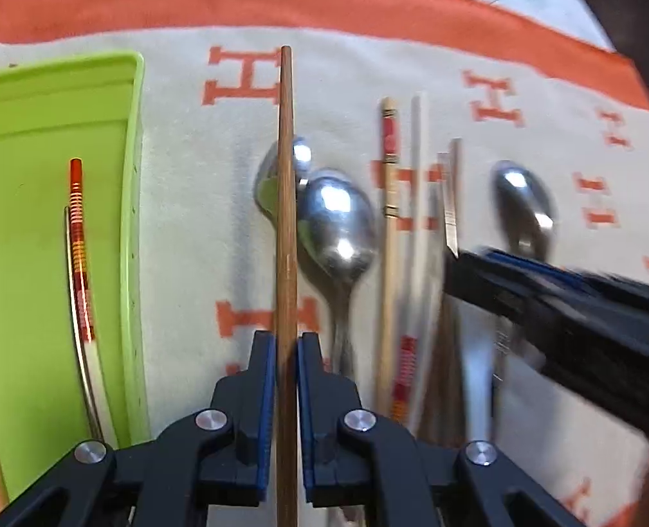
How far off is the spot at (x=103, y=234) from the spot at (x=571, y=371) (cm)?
approx. 18.8 cm

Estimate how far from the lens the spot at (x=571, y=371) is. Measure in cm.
approx. 8.4 cm

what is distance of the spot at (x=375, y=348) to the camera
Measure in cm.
approx. 18.7 cm

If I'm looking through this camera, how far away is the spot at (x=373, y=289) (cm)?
approx. 19.4 cm

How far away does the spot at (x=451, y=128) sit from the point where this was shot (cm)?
approx. 23.2 cm

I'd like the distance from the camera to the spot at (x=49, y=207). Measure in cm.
approx. 15.9 cm

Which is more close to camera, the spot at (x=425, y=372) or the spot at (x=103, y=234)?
the spot at (x=103, y=234)

